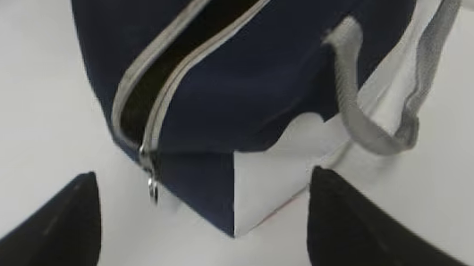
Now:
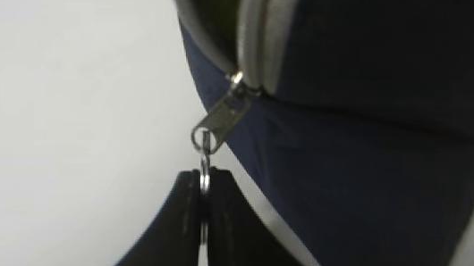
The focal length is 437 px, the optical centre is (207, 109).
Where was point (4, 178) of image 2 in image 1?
[23, 203]
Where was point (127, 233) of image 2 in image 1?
[108, 211]
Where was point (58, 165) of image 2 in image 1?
[54, 187]
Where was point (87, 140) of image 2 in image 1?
[65, 168]
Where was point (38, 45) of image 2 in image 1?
[4, 115]
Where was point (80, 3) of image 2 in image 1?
[21, 78]
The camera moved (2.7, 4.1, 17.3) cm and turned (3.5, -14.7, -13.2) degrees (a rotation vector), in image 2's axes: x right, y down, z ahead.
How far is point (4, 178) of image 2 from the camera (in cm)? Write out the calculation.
In image 1: (23, 203)
Lens distortion: small
Without the rotation = (23, 203) rotated by (-3.5, 14.7, 13.2) degrees = (124, 193)
Shift in x = 124 - 4 = 120 px
Pixels from centre = 124 - 207 = -83 px
Depth = (focal length * move right - pixels from centre * move ahead) / shift = (437 * 2.7 - (-83) * 17.3) / 120 = (1179.9 - (-1435.9)) / 120 = 2615.8 / 120 = 21.8 cm
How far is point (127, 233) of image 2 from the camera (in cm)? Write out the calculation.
In image 1: (108, 211)
Lens distortion: small
Without the rotation = (108, 211) rotated by (-3.5, 14.7, 13.2) degrees = (197, 224)
Shift in x = 197 - 127 = 70 px
Pixels from centre = 197 - 207 = -10 px
Depth = (focal length * move right - pixels from centre * move ahead) / shift = (437 * 2.7 - (-10) * 17.3) / 70 = (1179.9 - (-173)) / 70 = 1352.9 / 70 = 19.3 cm
